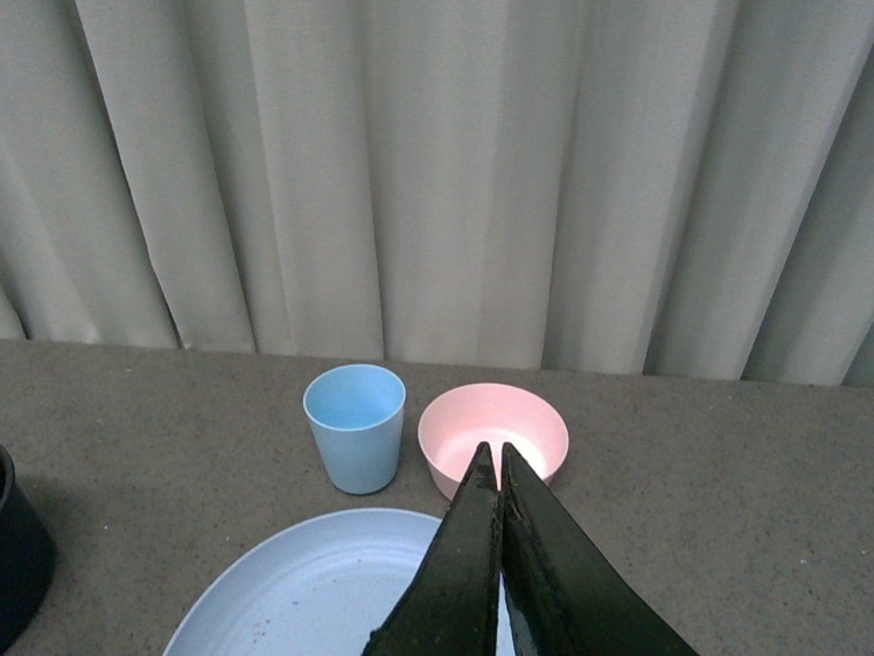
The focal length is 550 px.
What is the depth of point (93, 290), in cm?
56.5
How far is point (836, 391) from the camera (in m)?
0.553
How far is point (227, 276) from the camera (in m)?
0.550
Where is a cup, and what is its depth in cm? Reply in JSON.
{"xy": [353, 403], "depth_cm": 44.9}
